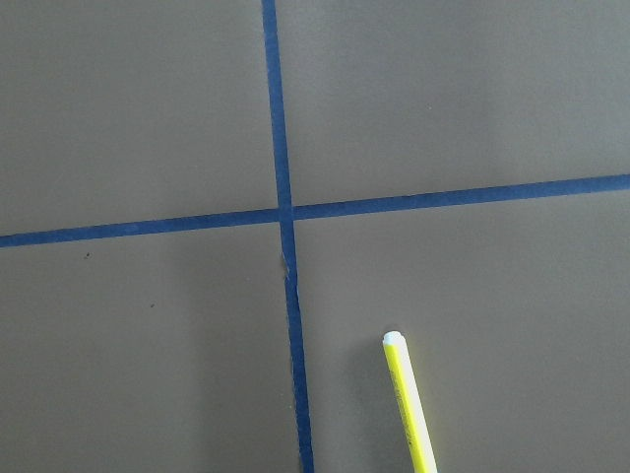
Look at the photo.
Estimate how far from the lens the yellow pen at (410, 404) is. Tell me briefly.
In this image, the depth of the yellow pen at (410, 404) is roughly 310 millimeters.
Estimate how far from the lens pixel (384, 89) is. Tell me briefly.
In this image, the depth of pixel (384, 89) is roughly 324 millimeters.
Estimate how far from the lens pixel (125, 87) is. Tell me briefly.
In this image, the depth of pixel (125, 87) is roughly 348 millimeters.
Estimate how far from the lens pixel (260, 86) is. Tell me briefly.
In this image, the depth of pixel (260, 86) is roughly 335 millimeters.
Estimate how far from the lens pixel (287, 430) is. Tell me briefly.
In this image, the depth of pixel (287, 430) is roughly 336 millimeters.
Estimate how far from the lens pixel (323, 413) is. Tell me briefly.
In this image, the depth of pixel (323, 413) is roughly 332 millimeters.
